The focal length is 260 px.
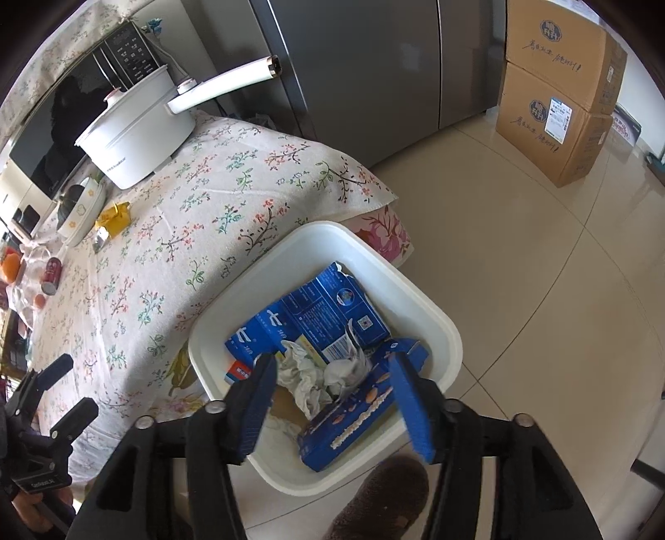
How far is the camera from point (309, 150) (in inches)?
10.37

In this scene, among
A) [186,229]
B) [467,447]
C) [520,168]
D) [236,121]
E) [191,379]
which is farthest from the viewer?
[520,168]

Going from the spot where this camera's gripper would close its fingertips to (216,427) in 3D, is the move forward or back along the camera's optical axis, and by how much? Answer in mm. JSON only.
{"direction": "back", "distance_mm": 64}

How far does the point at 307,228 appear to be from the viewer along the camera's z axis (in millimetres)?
274

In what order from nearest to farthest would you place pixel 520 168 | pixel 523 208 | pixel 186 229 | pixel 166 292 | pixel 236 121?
pixel 166 292
pixel 186 229
pixel 236 121
pixel 523 208
pixel 520 168

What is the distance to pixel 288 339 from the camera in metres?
0.32

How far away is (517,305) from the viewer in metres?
0.44

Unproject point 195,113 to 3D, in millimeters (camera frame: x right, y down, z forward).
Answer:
(-332, -427, 432)

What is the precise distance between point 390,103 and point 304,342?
53.7 cm

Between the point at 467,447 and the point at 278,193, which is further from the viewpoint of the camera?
the point at 278,193

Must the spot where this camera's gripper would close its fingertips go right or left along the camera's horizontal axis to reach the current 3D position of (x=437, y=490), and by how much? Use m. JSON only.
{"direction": "right", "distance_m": 0.025}

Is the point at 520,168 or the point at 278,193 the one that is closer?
the point at 278,193

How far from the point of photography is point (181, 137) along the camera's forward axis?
0.35m

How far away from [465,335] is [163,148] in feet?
2.19

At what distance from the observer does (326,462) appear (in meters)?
0.22

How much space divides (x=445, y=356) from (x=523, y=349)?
34.8cm

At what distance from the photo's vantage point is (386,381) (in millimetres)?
256

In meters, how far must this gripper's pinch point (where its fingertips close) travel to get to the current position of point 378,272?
0.14

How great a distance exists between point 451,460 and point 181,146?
55.7 centimetres

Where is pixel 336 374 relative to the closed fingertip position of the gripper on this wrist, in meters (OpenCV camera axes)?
(0.001, 0.063, 0.169)

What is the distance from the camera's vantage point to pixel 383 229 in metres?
0.34

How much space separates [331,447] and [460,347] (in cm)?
15.9

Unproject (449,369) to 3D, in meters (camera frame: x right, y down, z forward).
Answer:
(0.097, 0.064, 0.193)

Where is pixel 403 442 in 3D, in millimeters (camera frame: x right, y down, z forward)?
(125, 272, 395)

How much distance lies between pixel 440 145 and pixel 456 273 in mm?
454

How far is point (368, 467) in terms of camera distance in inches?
15.28
